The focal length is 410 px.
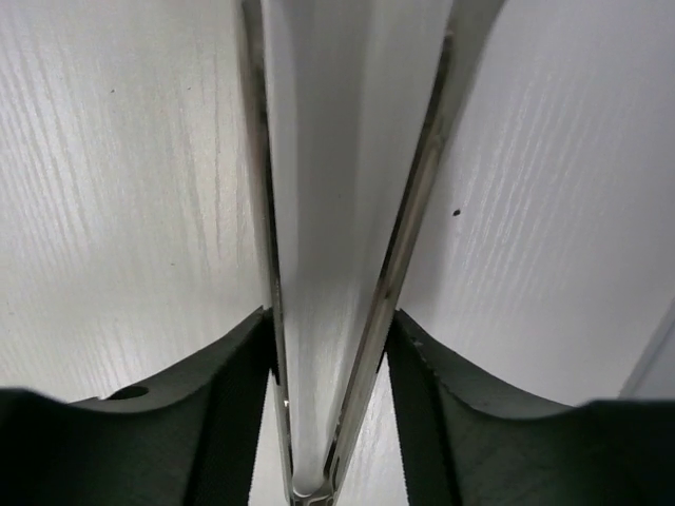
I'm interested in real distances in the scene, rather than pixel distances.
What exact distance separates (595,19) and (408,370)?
101 millimetres

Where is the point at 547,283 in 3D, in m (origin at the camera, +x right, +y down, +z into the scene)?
(0.073, 0.009, 0.142)

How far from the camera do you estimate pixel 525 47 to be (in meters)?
0.106

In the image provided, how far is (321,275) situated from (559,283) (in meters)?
0.082

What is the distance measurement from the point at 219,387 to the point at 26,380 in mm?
137

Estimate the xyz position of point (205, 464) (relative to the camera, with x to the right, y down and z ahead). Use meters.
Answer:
(-0.023, 0.036, 0.071)

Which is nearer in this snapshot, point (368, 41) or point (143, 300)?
point (368, 41)

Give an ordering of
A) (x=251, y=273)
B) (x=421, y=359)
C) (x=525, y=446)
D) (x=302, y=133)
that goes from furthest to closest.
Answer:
(x=251, y=273)
(x=302, y=133)
(x=421, y=359)
(x=525, y=446)

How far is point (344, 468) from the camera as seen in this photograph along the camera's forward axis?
192 millimetres

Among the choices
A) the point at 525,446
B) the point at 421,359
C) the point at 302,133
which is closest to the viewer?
the point at 525,446

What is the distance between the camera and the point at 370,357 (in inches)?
6.20

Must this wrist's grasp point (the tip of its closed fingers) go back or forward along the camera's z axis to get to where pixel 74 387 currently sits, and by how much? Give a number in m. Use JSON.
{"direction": "forward", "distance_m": 0.020}

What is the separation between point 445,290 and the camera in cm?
14.4

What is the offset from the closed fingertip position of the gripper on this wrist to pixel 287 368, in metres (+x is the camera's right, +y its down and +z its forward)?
(-0.016, 0.023, 0.011)

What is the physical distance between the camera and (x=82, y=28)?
0.105 m

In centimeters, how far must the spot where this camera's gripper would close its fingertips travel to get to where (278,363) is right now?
3.0

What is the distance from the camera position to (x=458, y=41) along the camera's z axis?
0.347ft

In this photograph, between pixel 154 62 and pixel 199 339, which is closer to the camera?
pixel 154 62

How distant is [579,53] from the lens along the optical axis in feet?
0.350

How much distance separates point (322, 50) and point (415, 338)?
7.9 centimetres

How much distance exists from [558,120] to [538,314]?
0.226 ft

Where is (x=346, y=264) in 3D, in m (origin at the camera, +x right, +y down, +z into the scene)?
(0.003, 0.002, 0.138)

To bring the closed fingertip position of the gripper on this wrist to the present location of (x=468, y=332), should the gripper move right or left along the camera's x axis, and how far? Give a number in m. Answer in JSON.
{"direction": "right", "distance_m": 0.052}

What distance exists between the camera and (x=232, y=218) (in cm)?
13.1

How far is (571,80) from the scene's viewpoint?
0.110 m

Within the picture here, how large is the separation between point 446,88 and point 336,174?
3.8 centimetres
